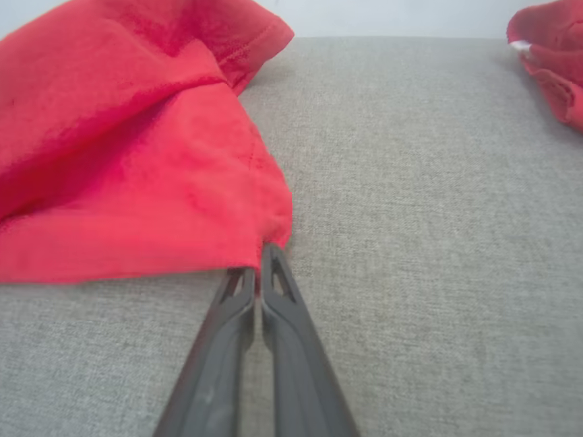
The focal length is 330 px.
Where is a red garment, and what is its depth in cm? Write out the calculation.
Pixel: (73, 165)
Edges: (54, 9), (74, 280)
Apparent size = sqrt((74 - 54)**2 + (280 - 9)**2) = 272 px
Actual size ~ 10.7 cm
Distance = focal length * actual size / apparent size = 330 * 10.7 / 272 = 13.0 cm
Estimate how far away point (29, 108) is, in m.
0.12
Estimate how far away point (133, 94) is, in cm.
13.9
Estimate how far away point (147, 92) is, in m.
0.14
